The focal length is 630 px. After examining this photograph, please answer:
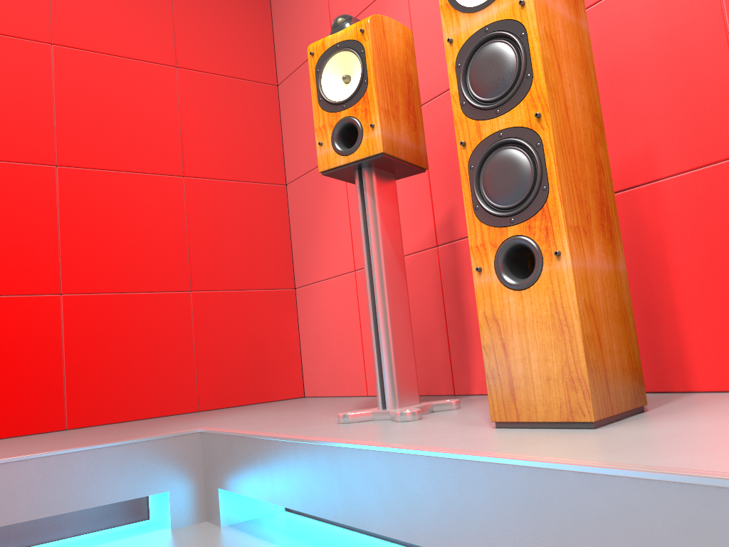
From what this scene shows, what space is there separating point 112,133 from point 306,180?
2.72ft

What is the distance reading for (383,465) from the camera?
1.08 m

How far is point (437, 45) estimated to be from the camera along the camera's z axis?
2135mm

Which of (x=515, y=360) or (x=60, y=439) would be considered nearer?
(x=515, y=360)

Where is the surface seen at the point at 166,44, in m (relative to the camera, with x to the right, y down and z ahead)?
(-0.87, -1.01, 2.78)

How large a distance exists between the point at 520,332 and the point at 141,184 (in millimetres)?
1960

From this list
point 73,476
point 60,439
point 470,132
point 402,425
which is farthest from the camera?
point 60,439

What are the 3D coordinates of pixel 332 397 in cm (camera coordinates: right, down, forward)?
(-14, 53, 269)

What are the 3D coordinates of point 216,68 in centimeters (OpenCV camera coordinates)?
(-68, -94, 290)

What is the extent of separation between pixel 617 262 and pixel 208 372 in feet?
6.17

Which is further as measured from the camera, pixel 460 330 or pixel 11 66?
pixel 11 66

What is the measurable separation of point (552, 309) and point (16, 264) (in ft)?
6.56

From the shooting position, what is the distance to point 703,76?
1415mm

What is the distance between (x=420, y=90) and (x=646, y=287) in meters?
1.07

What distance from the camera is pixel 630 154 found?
5.12 ft

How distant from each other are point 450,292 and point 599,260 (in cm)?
95

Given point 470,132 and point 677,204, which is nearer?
point 470,132

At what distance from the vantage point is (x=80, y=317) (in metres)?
2.40

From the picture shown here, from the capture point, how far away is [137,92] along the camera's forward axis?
8.75 ft

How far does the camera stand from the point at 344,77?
1.63m

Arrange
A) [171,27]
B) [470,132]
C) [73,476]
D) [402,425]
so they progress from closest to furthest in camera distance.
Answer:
1. [470,132]
2. [402,425]
3. [73,476]
4. [171,27]

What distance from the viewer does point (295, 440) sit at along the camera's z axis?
1334 mm

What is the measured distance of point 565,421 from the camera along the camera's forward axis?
3.53 feet
